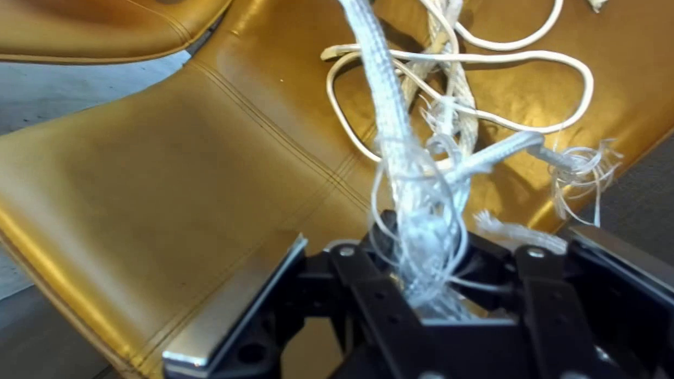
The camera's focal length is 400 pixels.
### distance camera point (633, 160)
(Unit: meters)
0.376m

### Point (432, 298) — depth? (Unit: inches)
5.5in

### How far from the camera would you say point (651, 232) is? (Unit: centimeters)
106.3cm

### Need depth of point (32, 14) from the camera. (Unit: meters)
0.347m

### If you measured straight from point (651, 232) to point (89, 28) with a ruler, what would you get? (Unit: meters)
1.298m

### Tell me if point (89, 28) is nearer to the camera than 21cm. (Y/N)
N

